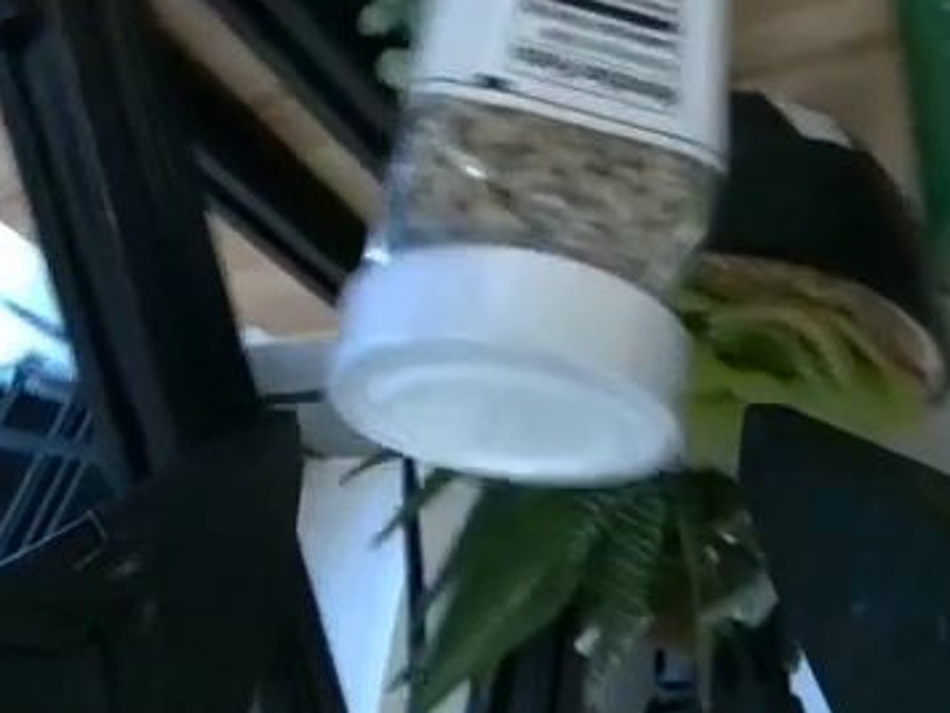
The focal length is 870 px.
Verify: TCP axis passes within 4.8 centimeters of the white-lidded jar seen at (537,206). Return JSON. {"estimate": true}
